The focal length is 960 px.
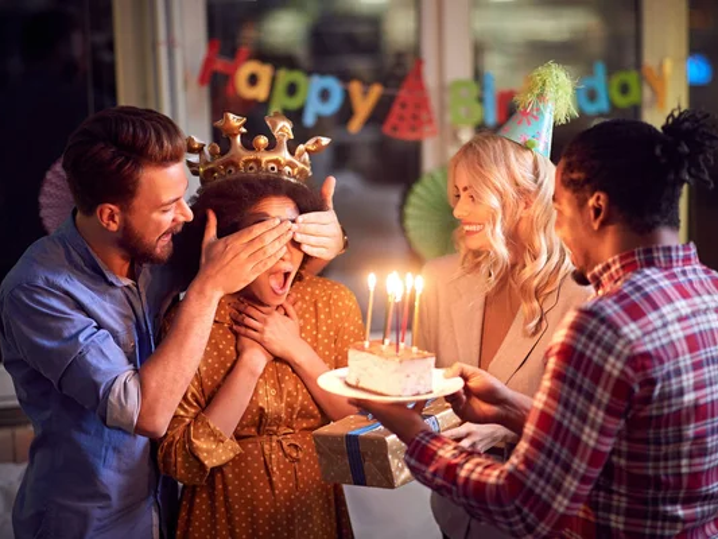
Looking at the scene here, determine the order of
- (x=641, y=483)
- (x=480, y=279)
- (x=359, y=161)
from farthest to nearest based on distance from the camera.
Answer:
(x=359, y=161) > (x=480, y=279) > (x=641, y=483)

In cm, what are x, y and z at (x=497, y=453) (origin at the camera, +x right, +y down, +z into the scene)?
(33, 43, 226)

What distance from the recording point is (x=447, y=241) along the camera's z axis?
3283mm

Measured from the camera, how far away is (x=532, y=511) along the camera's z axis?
1544mm

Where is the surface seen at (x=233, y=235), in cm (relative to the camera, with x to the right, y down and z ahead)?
(-28, -8, 211)

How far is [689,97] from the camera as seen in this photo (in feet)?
13.9

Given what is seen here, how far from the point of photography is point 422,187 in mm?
3467

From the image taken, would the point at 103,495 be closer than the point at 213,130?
Yes

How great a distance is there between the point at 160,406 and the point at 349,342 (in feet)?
1.68

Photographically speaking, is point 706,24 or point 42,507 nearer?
point 42,507

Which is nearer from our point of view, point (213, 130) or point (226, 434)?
point (226, 434)

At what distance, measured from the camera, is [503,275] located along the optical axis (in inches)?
95.5

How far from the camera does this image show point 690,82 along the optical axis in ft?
13.9

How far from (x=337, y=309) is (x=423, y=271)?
35 cm

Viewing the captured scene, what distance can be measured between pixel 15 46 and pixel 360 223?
1.60m

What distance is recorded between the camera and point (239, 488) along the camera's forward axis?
215 cm

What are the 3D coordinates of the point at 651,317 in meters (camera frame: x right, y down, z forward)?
(0.46, 0.08, 1.52)

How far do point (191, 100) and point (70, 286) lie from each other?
1.96 m

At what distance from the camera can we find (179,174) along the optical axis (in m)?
2.12

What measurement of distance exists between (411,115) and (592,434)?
268cm

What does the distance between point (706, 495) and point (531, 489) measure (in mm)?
309

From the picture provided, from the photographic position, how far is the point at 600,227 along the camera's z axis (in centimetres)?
165

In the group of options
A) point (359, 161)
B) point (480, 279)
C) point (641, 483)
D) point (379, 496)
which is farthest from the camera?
point (359, 161)
